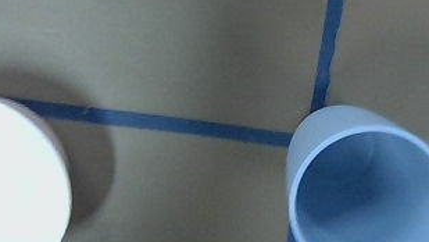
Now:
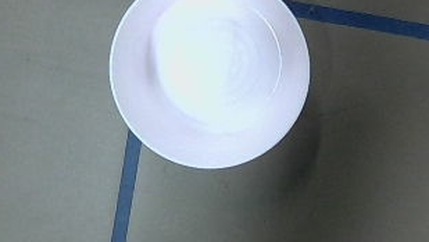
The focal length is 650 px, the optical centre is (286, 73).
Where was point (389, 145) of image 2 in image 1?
out of view
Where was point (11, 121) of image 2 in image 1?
out of view
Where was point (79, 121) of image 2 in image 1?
out of view
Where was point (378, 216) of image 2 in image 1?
out of view
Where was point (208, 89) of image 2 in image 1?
out of view
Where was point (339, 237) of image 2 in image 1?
out of view
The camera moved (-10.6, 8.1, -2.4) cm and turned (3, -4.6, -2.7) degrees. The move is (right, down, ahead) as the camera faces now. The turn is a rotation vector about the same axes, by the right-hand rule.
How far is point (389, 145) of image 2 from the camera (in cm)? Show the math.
Same point in image 1: out of view, so can't triangulate
Estimated depth ≈ 43.4 cm
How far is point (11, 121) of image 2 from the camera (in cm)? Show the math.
Same point in image 1: out of view, so can't triangulate
Estimated depth ≈ 43.8 cm
